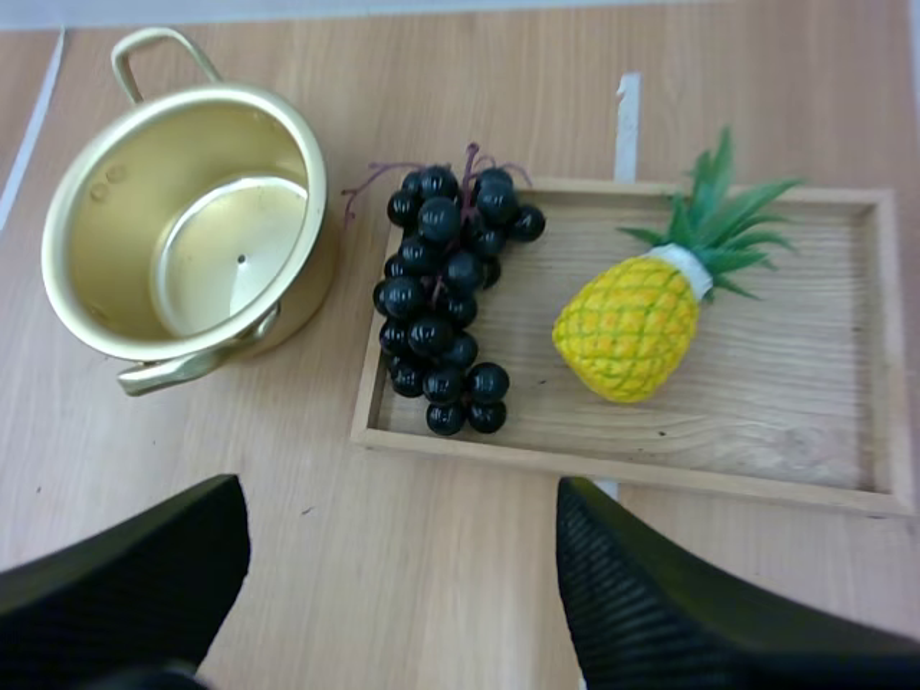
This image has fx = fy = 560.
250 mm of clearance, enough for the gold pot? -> yes
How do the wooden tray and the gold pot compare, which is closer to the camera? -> wooden tray
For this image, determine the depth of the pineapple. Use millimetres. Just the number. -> 241
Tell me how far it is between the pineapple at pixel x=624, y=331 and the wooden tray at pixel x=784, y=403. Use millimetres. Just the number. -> 102
